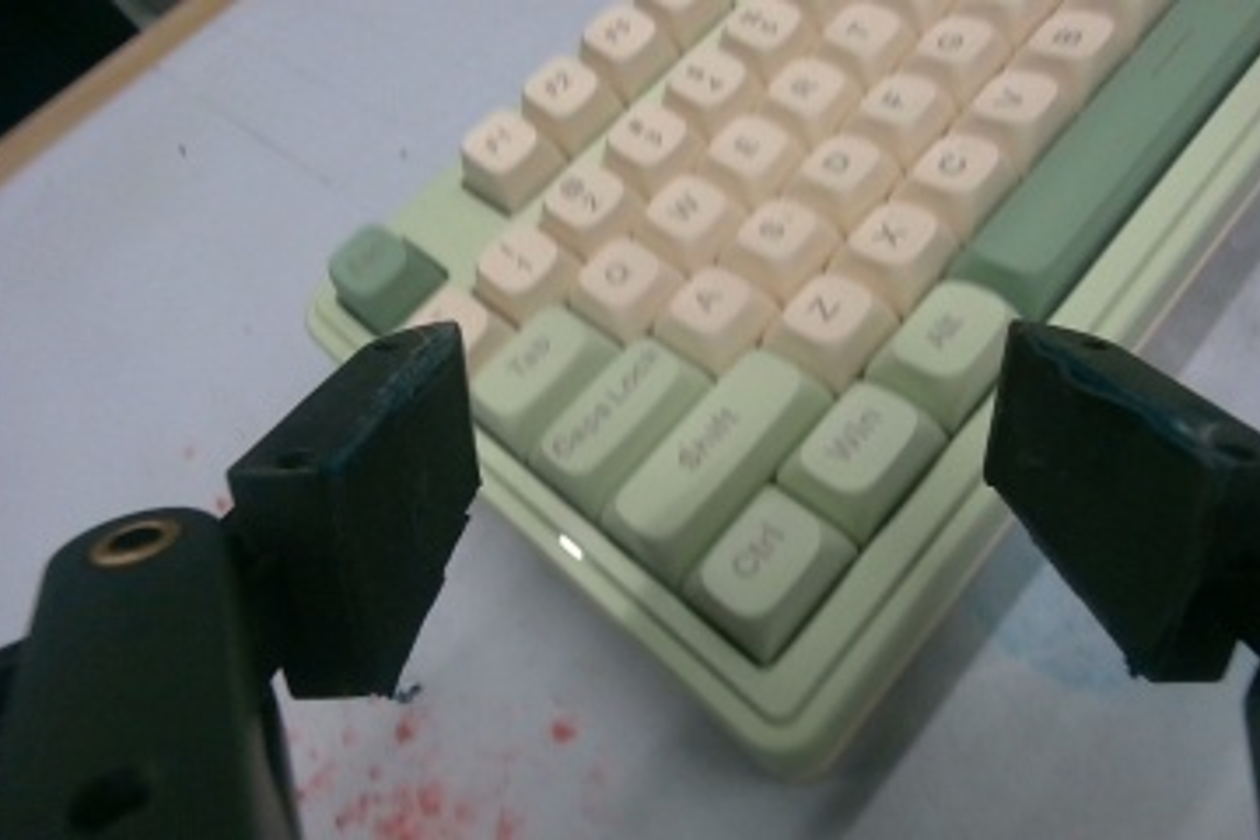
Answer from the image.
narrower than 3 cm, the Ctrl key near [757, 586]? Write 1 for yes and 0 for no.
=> 1
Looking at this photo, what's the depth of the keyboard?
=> 14 cm
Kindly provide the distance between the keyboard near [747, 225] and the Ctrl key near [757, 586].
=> 7 cm
